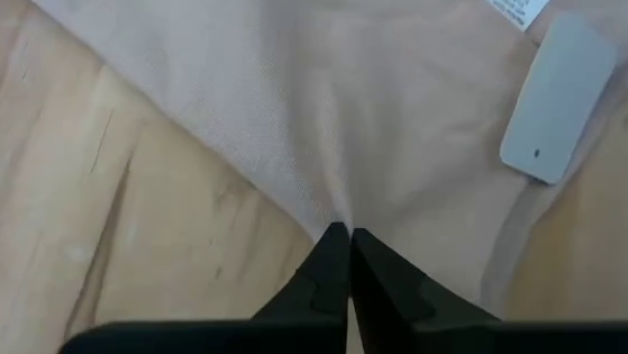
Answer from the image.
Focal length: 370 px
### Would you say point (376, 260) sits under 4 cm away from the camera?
no

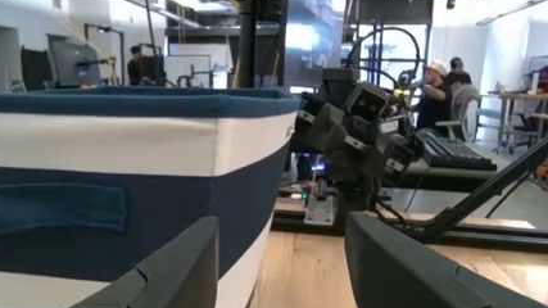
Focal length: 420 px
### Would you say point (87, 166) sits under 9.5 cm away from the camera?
no

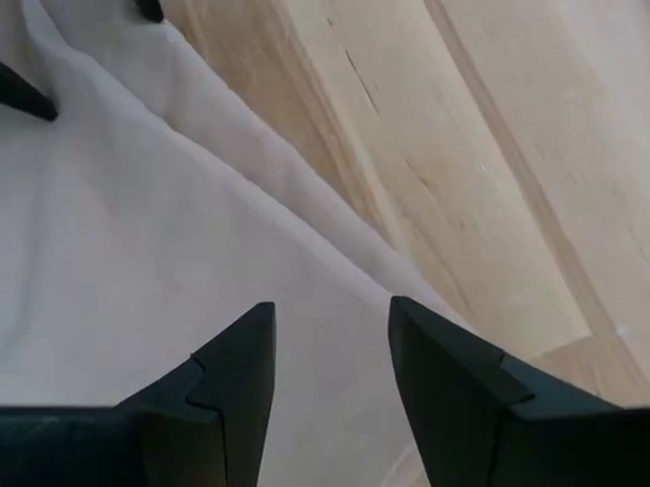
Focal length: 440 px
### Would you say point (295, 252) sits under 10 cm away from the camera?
no

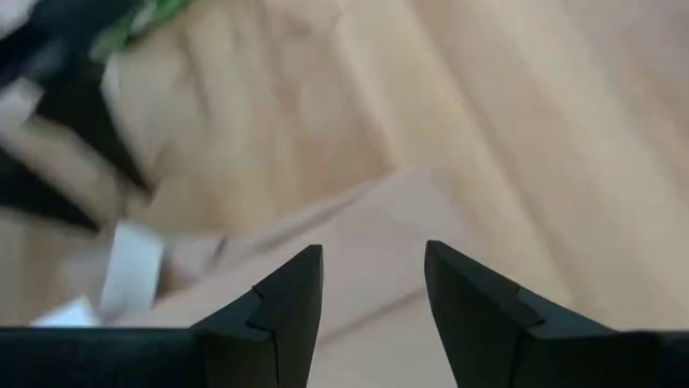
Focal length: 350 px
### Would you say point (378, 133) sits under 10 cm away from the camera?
no

